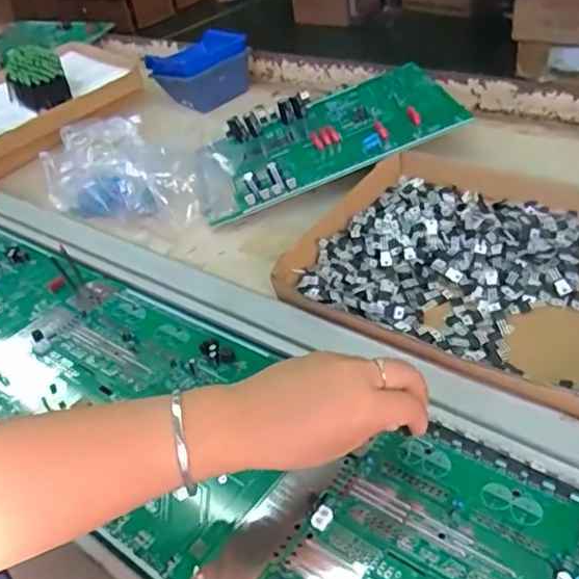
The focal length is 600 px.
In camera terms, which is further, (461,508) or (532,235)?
(532,235)

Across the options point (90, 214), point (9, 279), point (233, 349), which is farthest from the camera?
point (90, 214)

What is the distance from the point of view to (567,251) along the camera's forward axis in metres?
0.52

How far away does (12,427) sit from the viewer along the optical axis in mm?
328

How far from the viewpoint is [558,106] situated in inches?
27.30

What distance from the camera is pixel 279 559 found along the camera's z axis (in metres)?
0.36

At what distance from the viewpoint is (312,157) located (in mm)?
699

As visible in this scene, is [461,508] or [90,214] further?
[90,214]

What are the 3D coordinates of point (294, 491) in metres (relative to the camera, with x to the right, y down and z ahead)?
(0.004, 0.132, 0.399)

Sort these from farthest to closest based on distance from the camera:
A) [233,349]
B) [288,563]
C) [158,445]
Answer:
[233,349], [288,563], [158,445]

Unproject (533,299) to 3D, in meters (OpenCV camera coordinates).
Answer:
(0.201, 0.009, 0.488)

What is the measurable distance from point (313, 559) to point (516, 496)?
0.13m

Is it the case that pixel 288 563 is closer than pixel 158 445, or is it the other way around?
pixel 158 445

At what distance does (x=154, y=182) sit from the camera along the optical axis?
653mm

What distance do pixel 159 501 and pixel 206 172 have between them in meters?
0.41

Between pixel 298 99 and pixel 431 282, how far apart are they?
0.36m

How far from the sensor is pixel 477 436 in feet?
1.29

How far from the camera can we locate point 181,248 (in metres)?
0.66

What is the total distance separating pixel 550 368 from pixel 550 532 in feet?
0.41

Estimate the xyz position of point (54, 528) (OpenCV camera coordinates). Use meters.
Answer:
(-0.123, 0.126, 0.327)

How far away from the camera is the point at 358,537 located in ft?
1.20

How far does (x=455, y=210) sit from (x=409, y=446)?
0.859ft

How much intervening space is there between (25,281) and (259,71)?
20.65 inches
